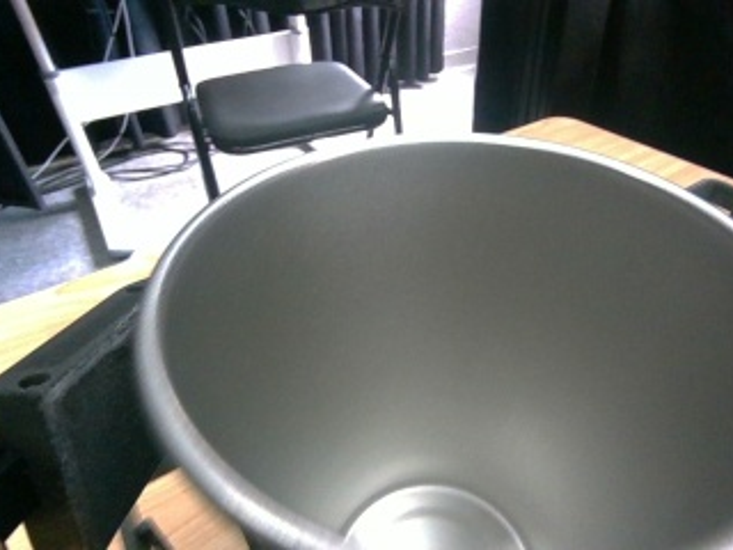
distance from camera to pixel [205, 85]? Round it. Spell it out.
One hundred thirteen centimetres
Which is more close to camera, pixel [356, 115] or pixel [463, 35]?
Pixel [356, 115]
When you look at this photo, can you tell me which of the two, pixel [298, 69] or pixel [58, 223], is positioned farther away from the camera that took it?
Pixel [58, 223]
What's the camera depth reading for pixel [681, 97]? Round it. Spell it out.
One hundred sixteen centimetres
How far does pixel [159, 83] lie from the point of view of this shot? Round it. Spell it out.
One hundred fifty-four centimetres
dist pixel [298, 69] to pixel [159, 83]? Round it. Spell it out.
Fifty-eight centimetres
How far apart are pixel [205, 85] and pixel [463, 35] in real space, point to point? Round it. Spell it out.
One hundred sixty centimetres
